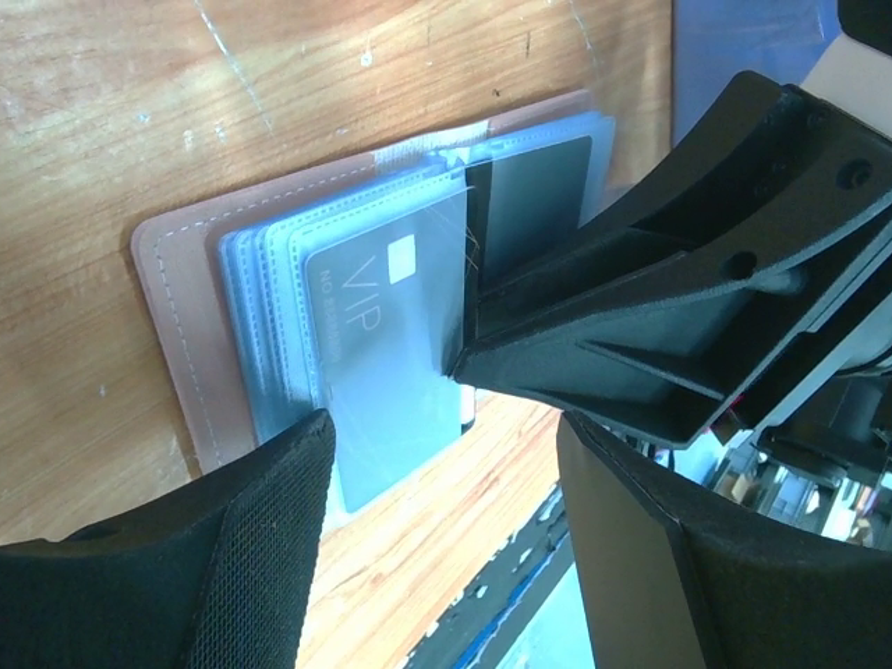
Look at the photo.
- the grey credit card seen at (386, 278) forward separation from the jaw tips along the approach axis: 0.02 m
